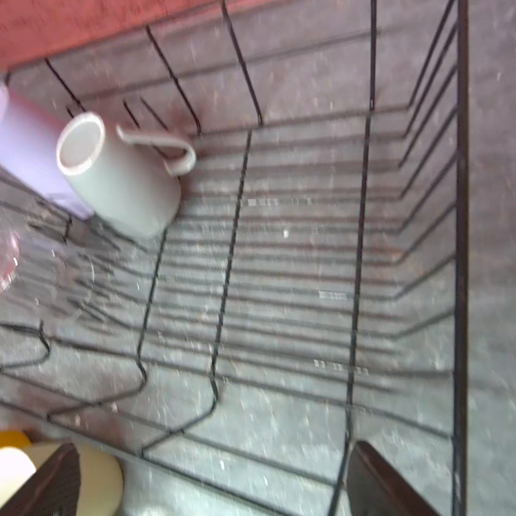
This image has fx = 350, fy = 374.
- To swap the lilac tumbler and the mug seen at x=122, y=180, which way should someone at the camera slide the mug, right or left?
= left
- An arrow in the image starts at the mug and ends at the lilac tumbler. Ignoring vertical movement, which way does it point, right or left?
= left
